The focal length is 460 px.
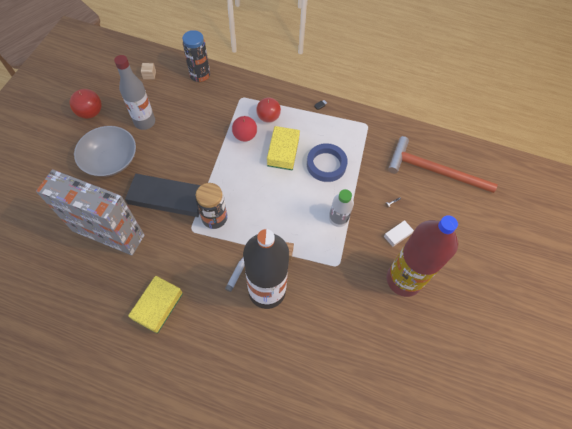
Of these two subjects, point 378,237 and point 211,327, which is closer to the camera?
point 211,327

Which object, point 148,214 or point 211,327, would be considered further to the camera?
point 148,214

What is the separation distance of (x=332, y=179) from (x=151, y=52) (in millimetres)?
702

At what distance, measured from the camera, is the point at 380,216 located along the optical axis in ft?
3.879

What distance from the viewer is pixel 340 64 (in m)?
2.614

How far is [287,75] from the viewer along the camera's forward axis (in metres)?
2.566

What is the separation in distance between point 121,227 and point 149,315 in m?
0.203

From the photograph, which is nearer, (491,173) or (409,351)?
(409,351)

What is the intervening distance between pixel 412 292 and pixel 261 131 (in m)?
0.593

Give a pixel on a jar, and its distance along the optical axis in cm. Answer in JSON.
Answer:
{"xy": [211, 205], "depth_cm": 104.2}

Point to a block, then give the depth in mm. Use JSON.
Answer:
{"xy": [148, 71], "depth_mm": 1336}

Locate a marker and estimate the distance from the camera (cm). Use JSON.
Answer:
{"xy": [235, 275], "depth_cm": 108.2}

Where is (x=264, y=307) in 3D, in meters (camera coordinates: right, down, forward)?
(-0.050, 0.212, 1.052)

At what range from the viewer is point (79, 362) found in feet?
3.278

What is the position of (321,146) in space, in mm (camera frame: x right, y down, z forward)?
(96, -185, 1245)

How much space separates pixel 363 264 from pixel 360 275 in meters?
0.031

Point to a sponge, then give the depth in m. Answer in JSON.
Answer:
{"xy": [156, 304], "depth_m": 1.024}

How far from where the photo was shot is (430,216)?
118.7 centimetres

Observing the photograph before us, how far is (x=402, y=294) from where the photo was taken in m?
1.082

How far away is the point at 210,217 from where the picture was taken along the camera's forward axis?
3.572 feet

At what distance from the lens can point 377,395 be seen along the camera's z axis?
3.238ft
